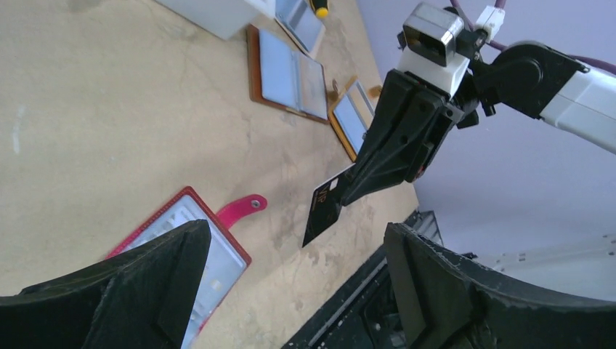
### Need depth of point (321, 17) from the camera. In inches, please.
21.0 inches

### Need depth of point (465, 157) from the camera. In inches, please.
27.0 inches

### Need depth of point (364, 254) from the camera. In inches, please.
20.0 inches

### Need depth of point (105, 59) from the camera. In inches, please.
10.4 inches

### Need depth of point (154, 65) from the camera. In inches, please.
11.7 inches

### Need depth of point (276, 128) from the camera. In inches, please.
16.1 inches

